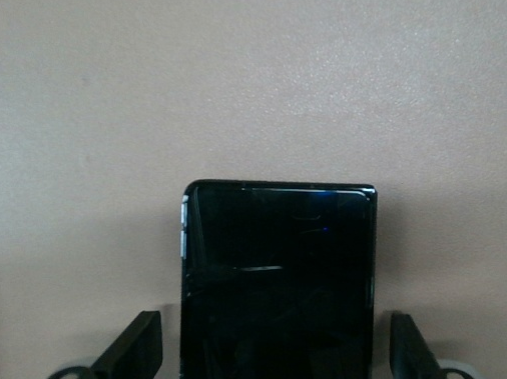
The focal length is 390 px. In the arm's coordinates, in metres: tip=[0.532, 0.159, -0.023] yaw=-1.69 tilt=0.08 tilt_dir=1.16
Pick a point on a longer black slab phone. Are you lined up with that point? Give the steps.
Longer black slab phone: at (277, 276)
Spot straight below the gripper: (277, 321)
Error right in the image ≈ 0.004 m
Error up in the image ≈ 0.028 m
Image right, in the arm's axes = (cos(yaw), sin(yaw)) = (cos(-1.69), sin(-1.69)) = (-0.119, -0.993)
Image up, in the arm's axes = (-sin(yaw), cos(yaw)) = (0.993, -0.119)
Move = error right × image right + error up × image up = 0.004 × (-0.119, -0.993) + 0.028 × (0.993, -0.119) = (0.027, -0.007) m
Goal = tip + move = (0.532, 0.159) + (0.027, -0.007) = (0.559, 0.152) m
Distance to move = √(0.027² + (-0.007)²) = 0.028 m
Lined up (within 0.02 m)? 0.028 ≥ 0.02, so no
